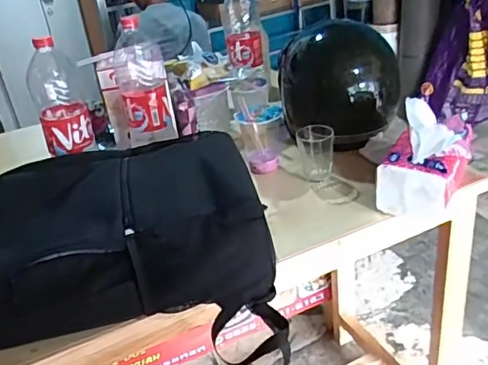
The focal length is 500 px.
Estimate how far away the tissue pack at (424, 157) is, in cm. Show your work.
Edge pixels: (422, 97), (379, 210)
Actual size: about 19.5 cm
Apparent size = sqrt((422 - 379)^2 + (210 - 97)^2) = 121 px
Distance = focal length * actual size / apparent size = 500 * 19.5 / 121 = 80.6 cm
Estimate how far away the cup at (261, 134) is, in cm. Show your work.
Edge pixels: (269, 104), (269, 172)
Actual size: about 13.6 cm
Apparent size = 172 - 104 = 68 px
Distance = focal length * actual size / apparent size = 500 * 13.6 / 68 = 100.0 cm
